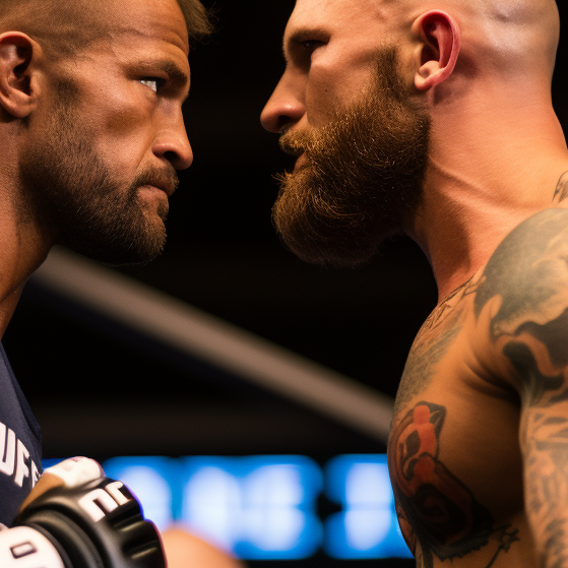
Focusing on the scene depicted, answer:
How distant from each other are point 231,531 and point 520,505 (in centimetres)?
478

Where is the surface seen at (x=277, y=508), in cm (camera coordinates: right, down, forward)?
(-4, 125, 650)

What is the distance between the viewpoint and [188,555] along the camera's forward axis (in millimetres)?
3870

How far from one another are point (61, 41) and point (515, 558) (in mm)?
1135

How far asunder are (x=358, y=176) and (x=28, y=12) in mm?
670

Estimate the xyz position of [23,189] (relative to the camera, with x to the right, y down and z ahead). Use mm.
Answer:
(-455, -165, 1991)

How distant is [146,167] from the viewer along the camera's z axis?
6.85 ft

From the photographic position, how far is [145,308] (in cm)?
459

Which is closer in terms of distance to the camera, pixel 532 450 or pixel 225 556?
pixel 532 450

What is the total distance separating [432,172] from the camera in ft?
6.93

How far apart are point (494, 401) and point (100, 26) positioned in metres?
0.95

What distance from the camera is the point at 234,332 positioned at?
4692 mm

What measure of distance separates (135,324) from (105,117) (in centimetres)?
261

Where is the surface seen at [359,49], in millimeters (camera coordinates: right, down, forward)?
(142, -445, 2185)

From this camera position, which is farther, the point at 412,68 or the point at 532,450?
the point at 412,68

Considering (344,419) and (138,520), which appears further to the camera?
(344,419)

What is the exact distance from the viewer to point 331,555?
6.51m

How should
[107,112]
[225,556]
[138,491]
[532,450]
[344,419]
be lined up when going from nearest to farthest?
[532,450] < [107,112] < [225,556] < [344,419] < [138,491]

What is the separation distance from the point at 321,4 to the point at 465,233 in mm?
570

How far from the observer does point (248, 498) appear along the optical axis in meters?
6.45

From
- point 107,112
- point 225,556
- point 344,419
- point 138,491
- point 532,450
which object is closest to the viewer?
point 532,450

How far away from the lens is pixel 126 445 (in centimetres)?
643

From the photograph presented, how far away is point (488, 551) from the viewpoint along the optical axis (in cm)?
175
